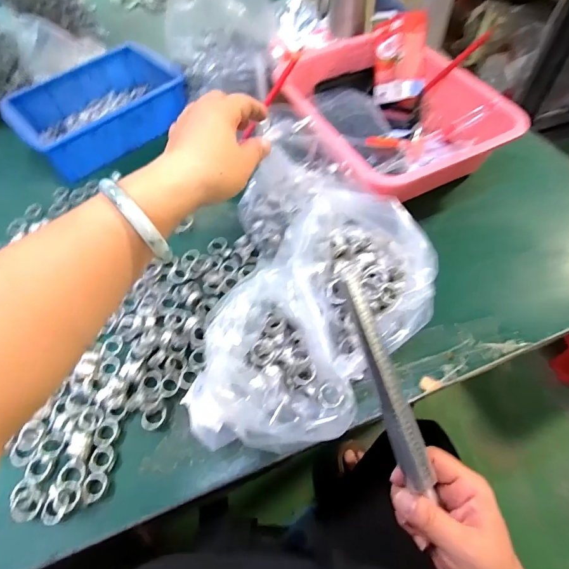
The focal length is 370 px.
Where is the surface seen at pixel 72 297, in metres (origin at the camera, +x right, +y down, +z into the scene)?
(-0.123, 0.008, 0.216)

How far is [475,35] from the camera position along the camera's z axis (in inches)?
65.33

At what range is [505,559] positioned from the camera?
261 millimetres

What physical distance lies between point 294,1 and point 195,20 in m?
0.175

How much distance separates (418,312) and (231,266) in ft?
0.743

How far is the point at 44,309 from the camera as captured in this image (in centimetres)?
20.5

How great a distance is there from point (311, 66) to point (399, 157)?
202mm

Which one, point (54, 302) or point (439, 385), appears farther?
point (439, 385)

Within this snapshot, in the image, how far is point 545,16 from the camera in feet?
4.579

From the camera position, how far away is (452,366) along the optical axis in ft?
1.209

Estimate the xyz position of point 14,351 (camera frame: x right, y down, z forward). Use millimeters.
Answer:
(-140, 35, 192)

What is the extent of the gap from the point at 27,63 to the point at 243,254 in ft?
1.887

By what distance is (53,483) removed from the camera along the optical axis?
13.05 inches

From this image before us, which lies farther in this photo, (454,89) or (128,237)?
(454,89)

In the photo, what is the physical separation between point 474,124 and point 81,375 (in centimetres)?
54.4

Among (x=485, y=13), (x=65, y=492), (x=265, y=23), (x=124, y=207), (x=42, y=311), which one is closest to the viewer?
(x=42, y=311)

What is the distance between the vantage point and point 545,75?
53.36 inches

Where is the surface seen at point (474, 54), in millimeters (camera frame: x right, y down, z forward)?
(874, -1054, 1716)

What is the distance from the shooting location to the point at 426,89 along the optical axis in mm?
538

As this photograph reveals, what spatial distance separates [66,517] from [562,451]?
1.082 metres

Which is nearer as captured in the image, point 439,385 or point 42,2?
point 439,385

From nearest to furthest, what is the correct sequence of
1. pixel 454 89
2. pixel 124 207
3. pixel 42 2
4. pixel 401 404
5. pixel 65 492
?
pixel 124 207
pixel 401 404
pixel 65 492
pixel 454 89
pixel 42 2

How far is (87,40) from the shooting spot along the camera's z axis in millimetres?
764
